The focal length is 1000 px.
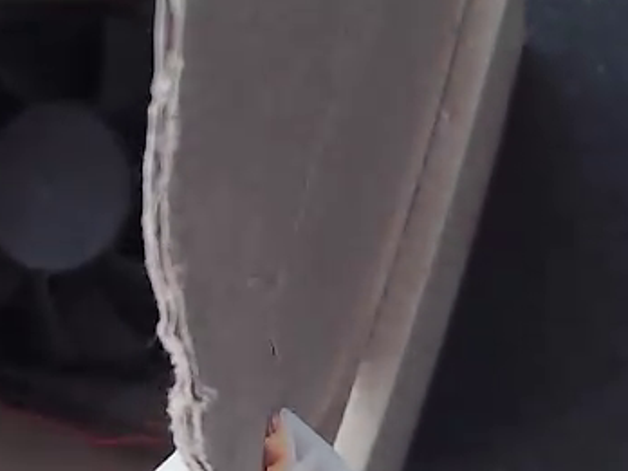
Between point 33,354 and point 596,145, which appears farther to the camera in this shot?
point 33,354

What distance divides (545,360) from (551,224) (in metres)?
0.033

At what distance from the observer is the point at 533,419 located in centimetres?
24.1

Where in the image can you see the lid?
[323,96]

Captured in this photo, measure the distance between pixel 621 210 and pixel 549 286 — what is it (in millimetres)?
26

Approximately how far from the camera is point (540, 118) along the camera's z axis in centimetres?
23.6

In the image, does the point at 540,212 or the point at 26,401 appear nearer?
the point at 540,212

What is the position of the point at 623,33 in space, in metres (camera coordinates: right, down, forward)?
(0.077, -0.050, 0.229)

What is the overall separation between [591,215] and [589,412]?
1.93 inches

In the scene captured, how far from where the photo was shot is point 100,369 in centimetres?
25.9

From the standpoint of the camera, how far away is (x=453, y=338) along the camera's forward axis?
0.244 meters

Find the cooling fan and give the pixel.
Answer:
(38, 199)

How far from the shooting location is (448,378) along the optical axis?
24.6cm

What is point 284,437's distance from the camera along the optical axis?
12.9 cm

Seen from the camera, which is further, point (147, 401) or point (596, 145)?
point (147, 401)

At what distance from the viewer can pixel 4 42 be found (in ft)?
0.821

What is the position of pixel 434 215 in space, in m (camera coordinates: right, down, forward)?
(0.021, -0.004, 0.173)

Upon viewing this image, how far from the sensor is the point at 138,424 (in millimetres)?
261

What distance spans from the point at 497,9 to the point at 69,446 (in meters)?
0.156
